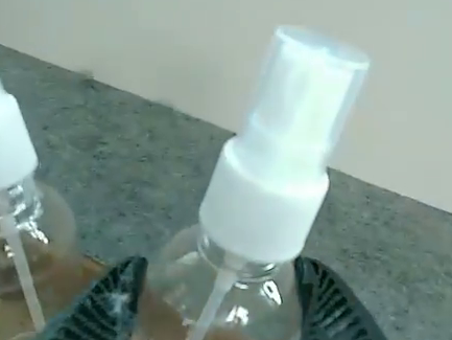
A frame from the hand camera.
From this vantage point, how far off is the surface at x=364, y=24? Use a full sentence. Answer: The surface at x=364, y=24 is at a depth of 26.4 centimetres.
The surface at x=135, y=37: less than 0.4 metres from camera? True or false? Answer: True.
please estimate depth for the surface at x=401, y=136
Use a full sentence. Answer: The distance from the camera to the surface at x=401, y=136 is 29.0 centimetres.
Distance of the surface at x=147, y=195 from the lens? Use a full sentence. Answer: Measured from the camera, the surface at x=147, y=195 is 26.8 centimetres away.
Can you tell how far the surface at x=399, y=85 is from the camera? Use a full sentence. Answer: The range from the camera to the surface at x=399, y=85 is 27.4 centimetres.
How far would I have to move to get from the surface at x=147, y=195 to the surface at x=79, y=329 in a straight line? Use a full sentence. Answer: The surface at x=147, y=195 and the surface at x=79, y=329 are 17.8 centimetres apart.
